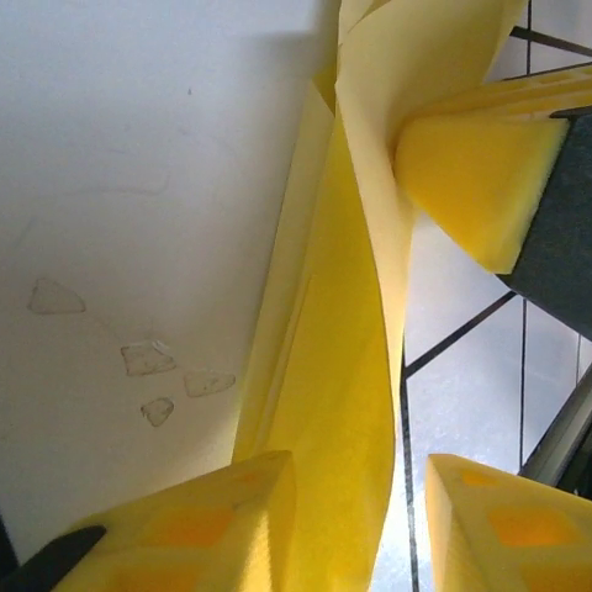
**Question:** How far is the yellow sheet at x=324, y=358 beyond where the jaws currently end, along the gripper axis? No need to be exact.
**Answer:** approx. 2 centimeters

